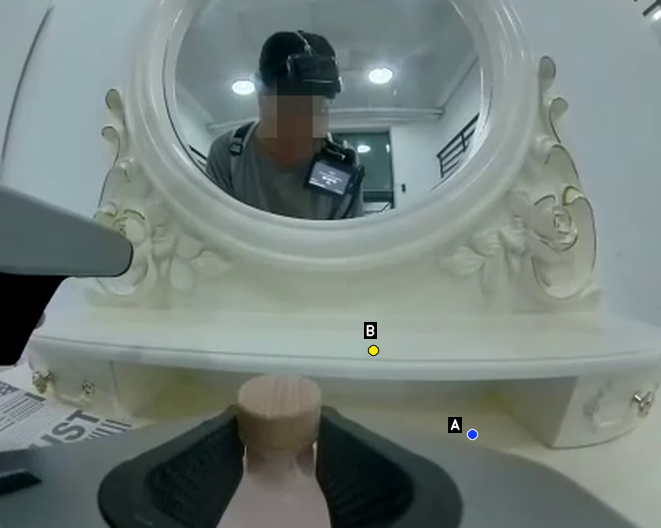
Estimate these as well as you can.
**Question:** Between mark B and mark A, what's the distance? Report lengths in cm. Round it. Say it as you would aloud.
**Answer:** fourteen centimetres

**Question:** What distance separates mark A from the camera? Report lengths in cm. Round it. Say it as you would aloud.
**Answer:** nineteen centimetres

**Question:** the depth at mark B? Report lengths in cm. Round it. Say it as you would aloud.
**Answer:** sixteen centimetres

